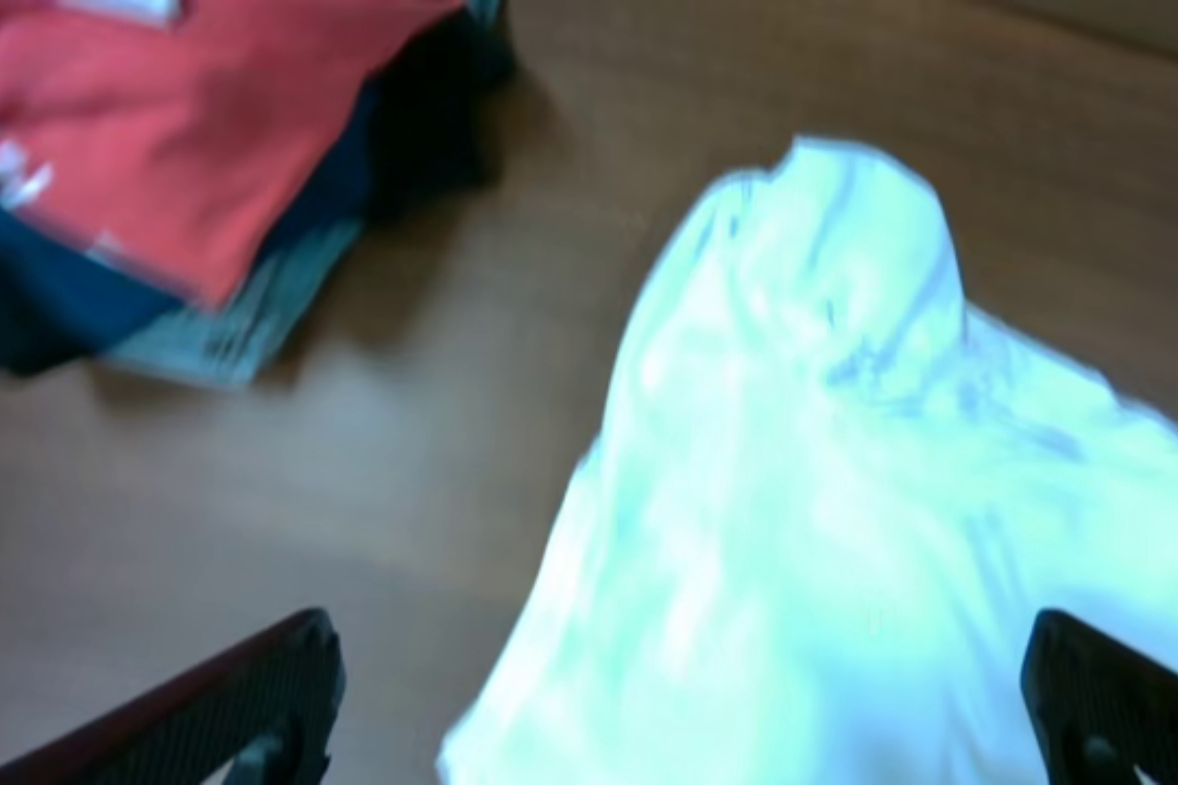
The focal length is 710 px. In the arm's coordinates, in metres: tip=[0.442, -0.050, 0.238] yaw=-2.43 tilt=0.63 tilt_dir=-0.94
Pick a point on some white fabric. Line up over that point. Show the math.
White fabric: pixel (869, 480)
Going straight down, the gripper lands at: (653, 553)
Error right in the picture ≈ 0.108 m
Error up in the picture ≈ 0.036 m
Picture right, in the arm's axes = (cos(yaw), sin(yaw)) = (cos(-2.43), sin(-2.43)) = (-0.757, -0.653)
Picture up, in the arm's axes = (-sin(yaw), cos(yaw)) = (0.653, -0.757)
Move = error right × picture right + error up × picture up = 0.108 × (-0.757, -0.653) + 0.036 × (0.653, -0.757) = (-0.058, -0.098) m
Target = tip + move = (0.442, -0.050) + (-0.058, -0.098) = (0.384, -0.148) m
Length of the move = √((-0.058)² + (-0.098)²) = 0.114 m
Lined up already (within 0.02 m)? 0.114 ≥ 0.02, so no
